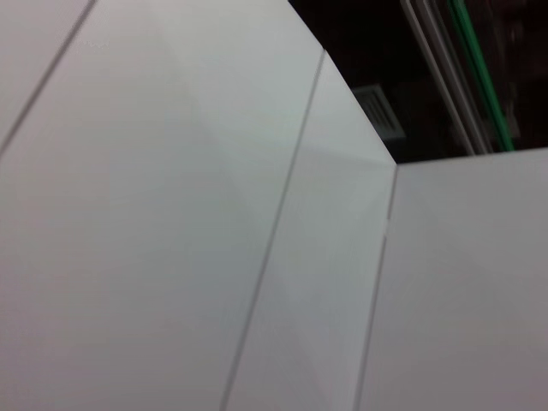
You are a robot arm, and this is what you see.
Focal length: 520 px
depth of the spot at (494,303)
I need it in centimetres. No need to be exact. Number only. 99
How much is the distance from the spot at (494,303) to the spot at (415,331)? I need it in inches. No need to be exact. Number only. 6
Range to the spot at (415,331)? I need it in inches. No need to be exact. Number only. 41
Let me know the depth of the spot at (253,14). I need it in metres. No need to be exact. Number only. 0.81
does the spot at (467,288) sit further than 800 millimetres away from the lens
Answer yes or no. Yes.
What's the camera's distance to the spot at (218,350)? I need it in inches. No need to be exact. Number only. 28
